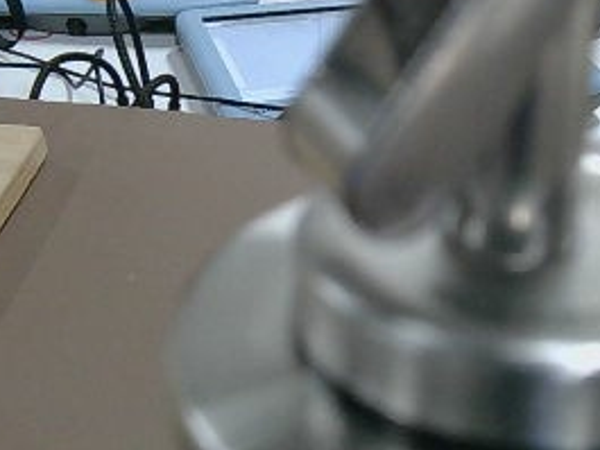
Give me the range from the camera to the spot at pixel (343,390). I need it in centimeters.
about 14.8 cm

Distance between the spot at pixel (343,390) and the spot at pixel (490,317) please
I need it in centimeters.
about 2.4 cm

How much distance separates the camera from the spot at pixel (202,163)? I need it in centimeters.
about 50.5 cm

Pick the farther one: the spot at pixel (490,317) or the spot at pixel (195,64).
the spot at pixel (195,64)

Along the viewing direction, how far away is the spot at pixel (435,254)? I need it in centimeters.
about 15.1 cm

Let me check the distance from the spot at pixel (440,356) to the spot at pixel (546,279). I need it in centimeters.
about 2.0 cm

